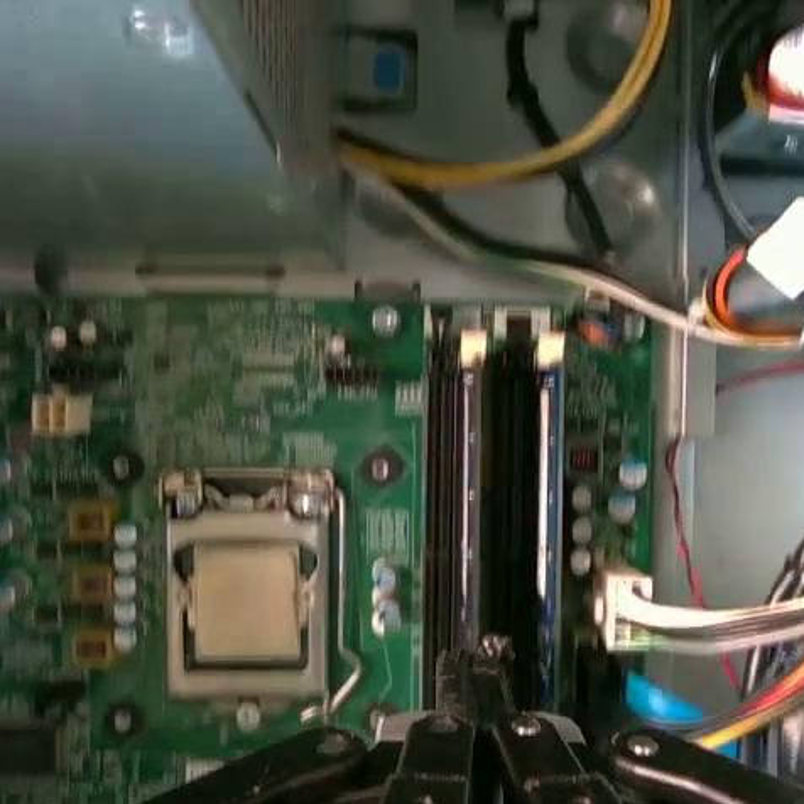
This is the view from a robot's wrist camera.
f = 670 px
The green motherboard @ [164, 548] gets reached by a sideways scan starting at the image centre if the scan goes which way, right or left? left
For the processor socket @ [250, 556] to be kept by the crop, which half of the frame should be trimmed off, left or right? right
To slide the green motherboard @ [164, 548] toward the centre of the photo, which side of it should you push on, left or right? left
